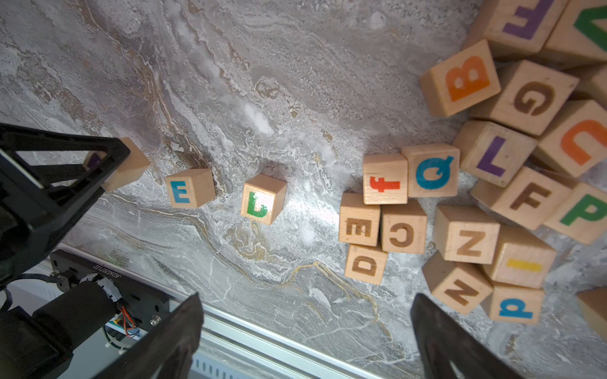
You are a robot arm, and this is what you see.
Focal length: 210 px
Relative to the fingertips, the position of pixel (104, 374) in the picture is lower.
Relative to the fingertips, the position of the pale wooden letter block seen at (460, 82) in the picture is higher.
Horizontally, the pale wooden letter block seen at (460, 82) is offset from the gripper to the right.
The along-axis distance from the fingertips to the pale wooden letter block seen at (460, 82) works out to 7.4 centimetres.
